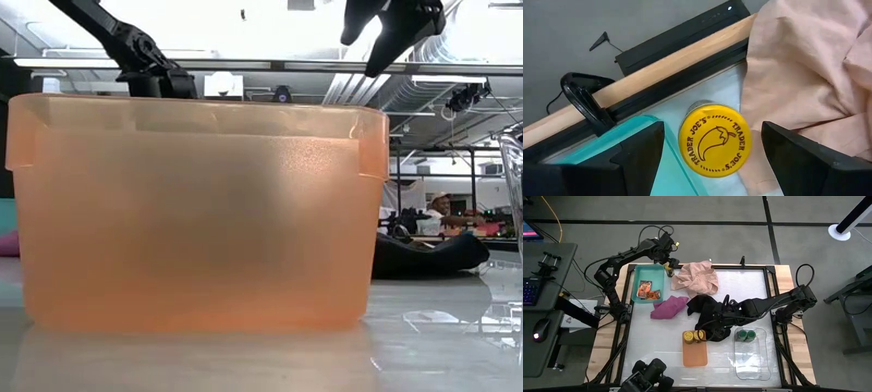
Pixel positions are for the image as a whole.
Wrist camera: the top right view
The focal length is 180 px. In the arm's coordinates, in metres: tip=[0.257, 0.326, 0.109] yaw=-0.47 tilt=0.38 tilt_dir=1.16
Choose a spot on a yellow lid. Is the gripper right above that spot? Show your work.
Yellow lid: at (715, 142)
Where the gripper would land: (715, 130)
Gap right in the image ≈ 0.000 m
Gap up in the image ≈ -0.008 m
Image right, in the arm's axes = (cos(yaw), sin(yaw)) = (cos(-0.47), sin(-0.47)) = (0.892, -0.453)
Image up, in the arm's axes = (-sin(yaw), cos(yaw)) = (0.453, 0.892)
Move = gap right × image right + gap up × image up = 0.000 × (0.892, -0.453) + (-0.008) × (0.453, 0.892) = (-0.004, -0.007) m
New position = tip + move = (0.257, 0.326) + (-0.004, -0.007) = (0.253, 0.319) m
Distance to move = √((-0.004)² + (-0.007)²) = 0.008 m
Lined up (within 0.02 m)? 0.008 < 0.02, so yes
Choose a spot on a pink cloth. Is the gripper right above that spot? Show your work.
Pink cloth: at (806, 71)
Where the gripper would land: (715, 130)
Gap right in the image ≈ 0.109 m
Gap up in the image ≈ 0.054 m
Image right, in the arm's axes = (cos(yaw), sin(yaw)) = (cos(-0.47), sin(-0.47)) = (0.892, -0.453)
Image up, in the arm's axes = (-sin(yaw), cos(yaw)) = (0.453, 0.892)
Move = gap right × image right + gap up × image up = 0.109 × (0.892, -0.453) + 0.054 × (0.453, 0.892) = (0.122, -0.001) m
New position = tip + move = (0.257, 0.326) + (0.122, -0.001) = (0.379, 0.325) m
Distance to move = √(0.122² + (-0.001)²) = 0.122 m
Lined up (within 0.02 m)? 0.122 ≥ 0.02, so no
